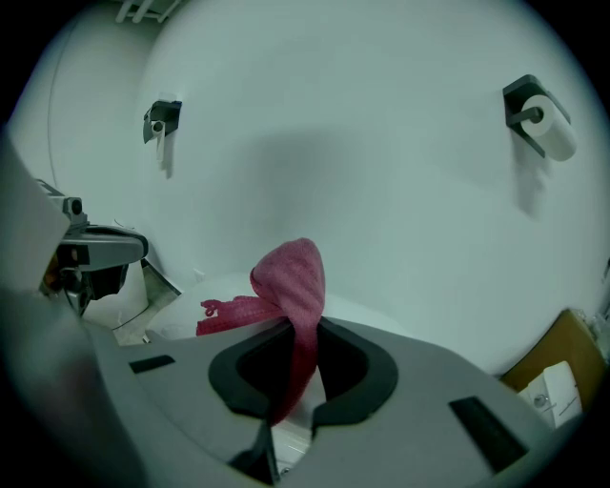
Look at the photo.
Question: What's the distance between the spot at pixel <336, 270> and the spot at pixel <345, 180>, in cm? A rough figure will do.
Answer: 19 cm

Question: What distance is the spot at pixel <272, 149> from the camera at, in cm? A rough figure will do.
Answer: 27 cm

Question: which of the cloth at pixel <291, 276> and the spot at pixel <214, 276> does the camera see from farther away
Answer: the spot at pixel <214, 276>

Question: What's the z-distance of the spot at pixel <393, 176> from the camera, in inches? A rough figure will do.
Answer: 9 in

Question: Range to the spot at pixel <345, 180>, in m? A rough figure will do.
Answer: 0.25 m

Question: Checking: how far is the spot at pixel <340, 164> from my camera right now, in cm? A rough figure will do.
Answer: 24 cm

